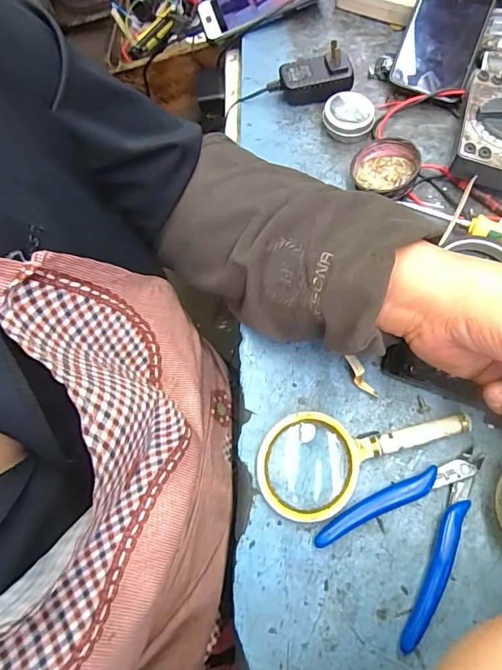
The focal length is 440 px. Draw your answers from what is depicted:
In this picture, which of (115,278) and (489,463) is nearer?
(115,278)

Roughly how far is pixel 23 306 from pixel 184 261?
0.142 m

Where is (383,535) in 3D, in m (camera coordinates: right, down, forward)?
(0.091, 0.129, 0.302)

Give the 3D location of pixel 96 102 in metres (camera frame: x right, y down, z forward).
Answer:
(-0.089, -0.141, 0.266)

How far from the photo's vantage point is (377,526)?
304 mm

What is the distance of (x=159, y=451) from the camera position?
273 millimetres

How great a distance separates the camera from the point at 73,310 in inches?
9.66

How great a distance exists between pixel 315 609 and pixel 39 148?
0.308 metres

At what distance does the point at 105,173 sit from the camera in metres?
0.287

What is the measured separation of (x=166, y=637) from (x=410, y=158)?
41.7cm

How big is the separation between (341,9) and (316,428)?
0.485m

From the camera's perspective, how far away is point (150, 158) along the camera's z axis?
0.293 meters

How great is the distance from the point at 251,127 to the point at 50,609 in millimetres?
402

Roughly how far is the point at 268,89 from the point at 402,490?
1.284 ft

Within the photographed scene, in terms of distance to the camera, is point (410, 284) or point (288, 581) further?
point (288, 581)

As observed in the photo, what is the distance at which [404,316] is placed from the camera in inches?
10.22

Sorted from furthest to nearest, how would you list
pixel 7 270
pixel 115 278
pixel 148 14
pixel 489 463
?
pixel 148 14, pixel 489 463, pixel 115 278, pixel 7 270

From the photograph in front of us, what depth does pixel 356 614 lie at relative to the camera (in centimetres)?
29.2

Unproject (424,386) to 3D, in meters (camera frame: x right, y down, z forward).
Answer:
(0.134, 0.037, 0.325)

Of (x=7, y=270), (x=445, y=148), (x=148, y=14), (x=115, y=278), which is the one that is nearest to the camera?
(x=7, y=270)

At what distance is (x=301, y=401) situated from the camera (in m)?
0.340

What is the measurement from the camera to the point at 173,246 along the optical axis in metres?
0.340

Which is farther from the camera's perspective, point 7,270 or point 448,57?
point 448,57
